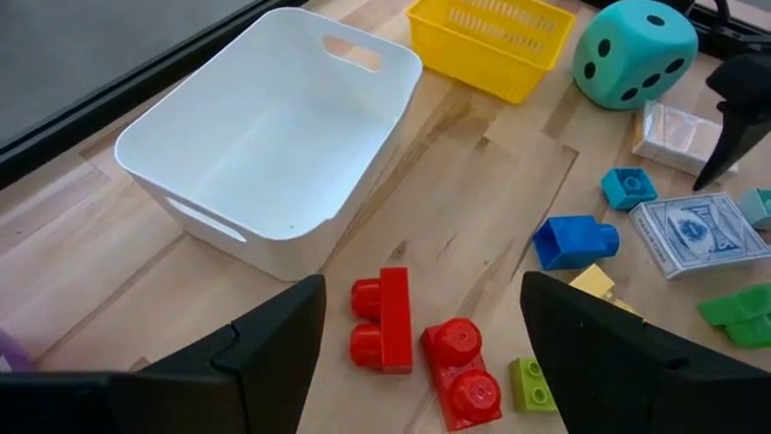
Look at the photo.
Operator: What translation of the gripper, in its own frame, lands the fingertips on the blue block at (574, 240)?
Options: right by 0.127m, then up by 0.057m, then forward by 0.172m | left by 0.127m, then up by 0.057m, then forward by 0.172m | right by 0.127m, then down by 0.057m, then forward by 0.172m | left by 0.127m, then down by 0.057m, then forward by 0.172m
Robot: right by 0.127m, then down by 0.057m, then forward by 0.172m
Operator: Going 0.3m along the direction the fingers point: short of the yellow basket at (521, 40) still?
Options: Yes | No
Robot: Yes
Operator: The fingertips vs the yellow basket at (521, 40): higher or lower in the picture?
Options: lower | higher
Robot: lower
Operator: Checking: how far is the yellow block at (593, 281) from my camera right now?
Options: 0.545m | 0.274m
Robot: 0.274m
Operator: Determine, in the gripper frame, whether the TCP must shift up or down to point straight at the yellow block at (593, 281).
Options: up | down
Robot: down
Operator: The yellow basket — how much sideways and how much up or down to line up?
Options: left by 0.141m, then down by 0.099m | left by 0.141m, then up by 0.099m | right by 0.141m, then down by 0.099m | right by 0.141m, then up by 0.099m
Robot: right by 0.141m, then up by 0.099m
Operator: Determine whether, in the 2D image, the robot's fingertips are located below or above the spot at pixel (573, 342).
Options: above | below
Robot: above
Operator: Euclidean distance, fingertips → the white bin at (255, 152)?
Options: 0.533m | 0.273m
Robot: 0.273m
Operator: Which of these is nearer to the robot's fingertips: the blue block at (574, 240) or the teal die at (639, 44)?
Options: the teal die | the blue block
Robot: the blue block
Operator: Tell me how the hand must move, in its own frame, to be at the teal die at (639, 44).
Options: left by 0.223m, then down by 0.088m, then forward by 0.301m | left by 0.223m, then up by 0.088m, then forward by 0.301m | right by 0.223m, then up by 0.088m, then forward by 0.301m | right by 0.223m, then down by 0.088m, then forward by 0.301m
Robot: right by 0.223m, then up by 0.088m, then forward by 0.301m
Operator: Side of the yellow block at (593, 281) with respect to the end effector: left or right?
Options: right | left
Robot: right
